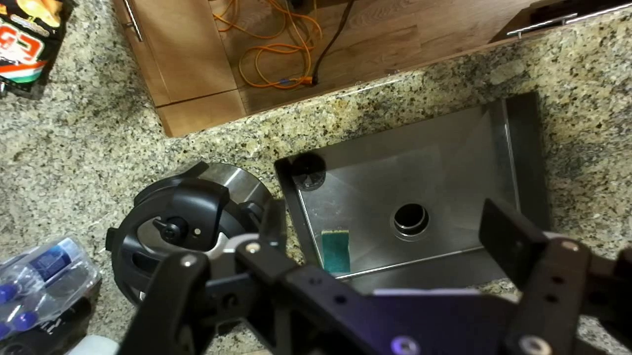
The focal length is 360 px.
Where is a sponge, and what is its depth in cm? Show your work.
Pixel: (336, 251)
Edges: (322, 253), (348, 251)
Size in the image = sqrt((348 - 322)**2 + (253 - 251)**2) = 26 px
True size ~ 6.9 cm
Depth = focal length * true size / size in the image = 360 * 6.9 / 26 = 95.5 cm
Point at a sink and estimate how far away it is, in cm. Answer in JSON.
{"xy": [444, 167], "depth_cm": 85.9}
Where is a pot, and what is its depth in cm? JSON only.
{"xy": [189, 216], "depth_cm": 49.5}
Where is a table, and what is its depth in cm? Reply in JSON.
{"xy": [74, 162], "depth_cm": 74.8}
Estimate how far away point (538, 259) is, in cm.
12.0
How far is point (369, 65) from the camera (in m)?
1.44
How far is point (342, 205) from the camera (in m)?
0.91
